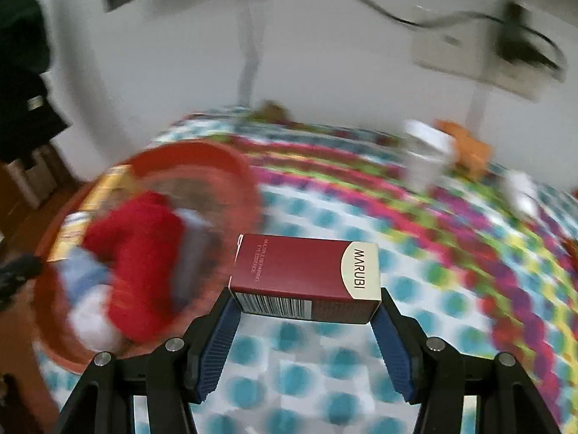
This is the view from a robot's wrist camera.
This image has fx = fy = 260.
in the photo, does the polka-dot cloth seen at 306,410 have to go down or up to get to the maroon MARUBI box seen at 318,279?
up
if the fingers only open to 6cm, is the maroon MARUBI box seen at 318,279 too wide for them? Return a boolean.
false
